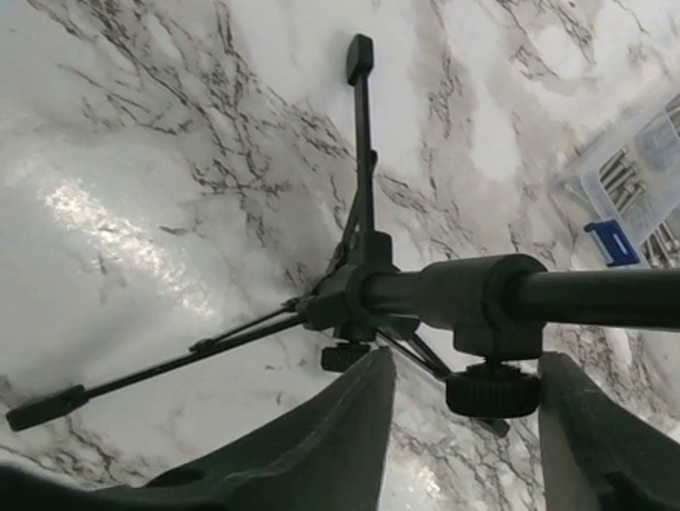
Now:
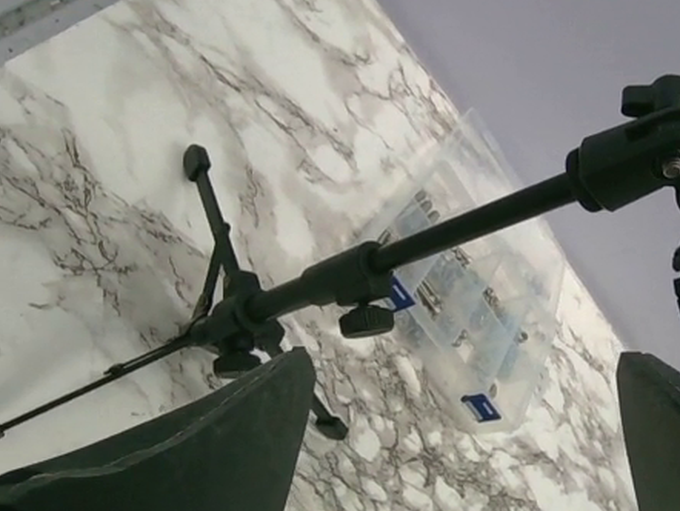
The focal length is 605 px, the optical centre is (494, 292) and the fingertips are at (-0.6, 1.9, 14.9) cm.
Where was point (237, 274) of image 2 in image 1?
[371, 234]
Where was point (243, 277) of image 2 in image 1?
[376, 240]
